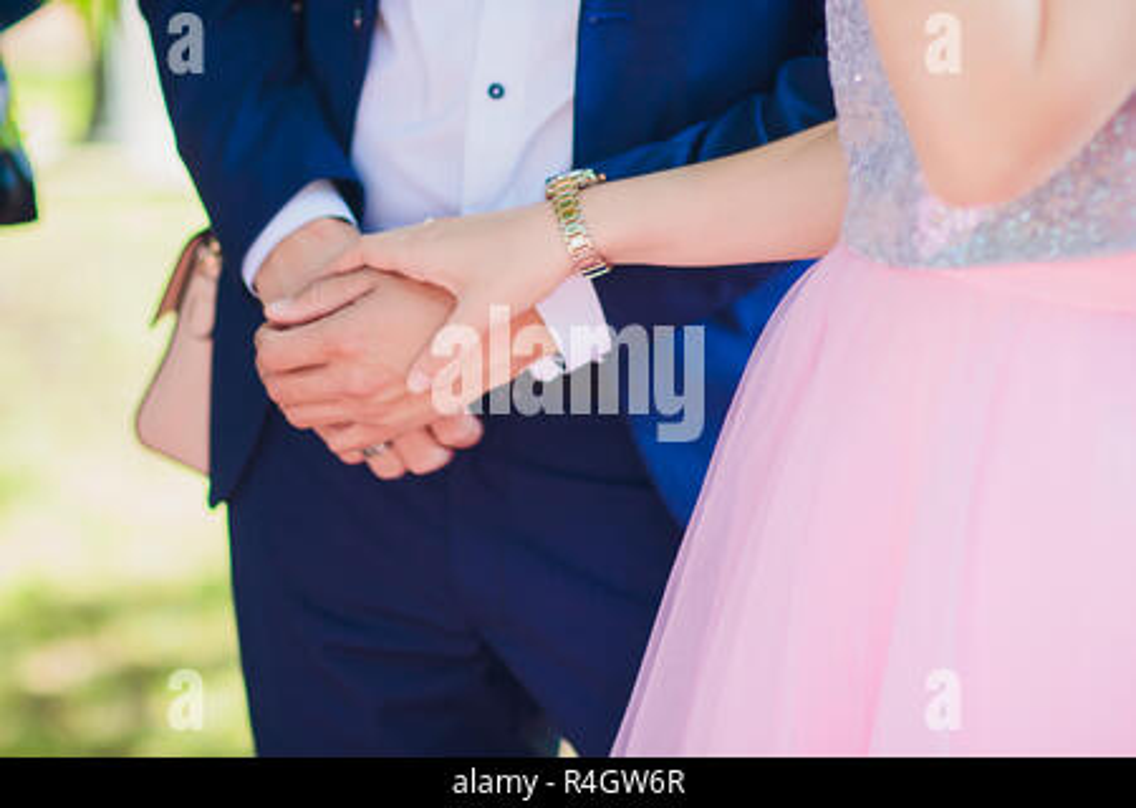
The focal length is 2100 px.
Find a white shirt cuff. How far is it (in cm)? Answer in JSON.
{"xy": [294, 220], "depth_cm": 137.4}
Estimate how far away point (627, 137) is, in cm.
133.5
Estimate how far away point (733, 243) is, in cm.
123.4
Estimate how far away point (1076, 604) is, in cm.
105.4
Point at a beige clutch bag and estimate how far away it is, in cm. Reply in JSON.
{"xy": [185, 359], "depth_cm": 154.8}
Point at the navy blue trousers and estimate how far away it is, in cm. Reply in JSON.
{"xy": [448, 594], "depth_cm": 143.3}
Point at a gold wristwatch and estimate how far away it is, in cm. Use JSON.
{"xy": [574, 220], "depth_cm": 126.2}
